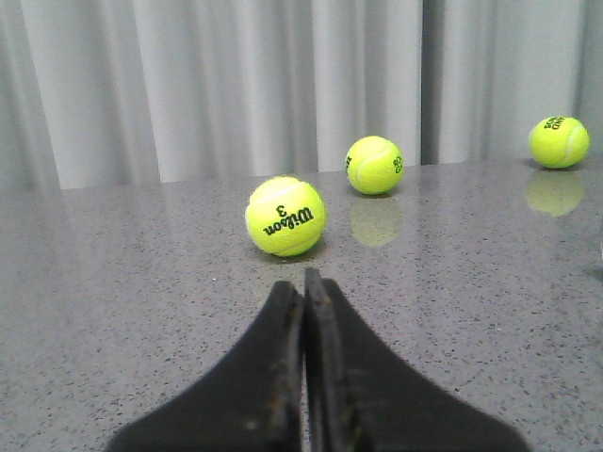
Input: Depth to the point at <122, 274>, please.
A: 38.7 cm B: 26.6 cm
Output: A
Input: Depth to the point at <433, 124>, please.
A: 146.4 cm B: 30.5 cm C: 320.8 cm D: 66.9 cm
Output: D
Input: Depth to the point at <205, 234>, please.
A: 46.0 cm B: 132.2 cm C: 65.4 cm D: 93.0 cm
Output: A
